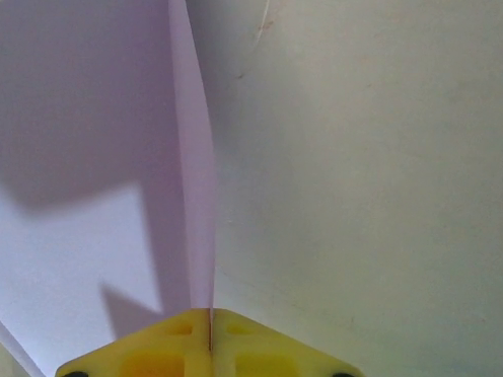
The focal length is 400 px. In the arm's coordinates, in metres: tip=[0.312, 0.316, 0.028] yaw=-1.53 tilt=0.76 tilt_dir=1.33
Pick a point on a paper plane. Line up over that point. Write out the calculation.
Paper plane: pixel (66, 146)
Spot straight below the gripper: (249, 302)
Error right in the image ≈ -0.046 m
Error up in the image ≈ 0.039 m
Image right, in the arm's axes = (cos(yaw), sin(yaw)) = (cos(-1.53), sin(-1.53)) = (0.041, -0.999)
Image up, in the arm's axes = (-sin(yaw), cos(yaw)) = (0.999, 0.041)
Move = error right × image right + error up × image up = -0.046 × (0.041, -0.999) + 0.039 × (0.999, 0.041) = (0.037, 0.048) m
Target = tip + move = (0.312, 0.316) + (0.037, 0.048) = (0.349, 0.364) m
Length of the move = √(0.037² + 0.048²) = 0.061 m
Already lined up (within 0.02 m)? 0.061 ≥ 0.02, so no
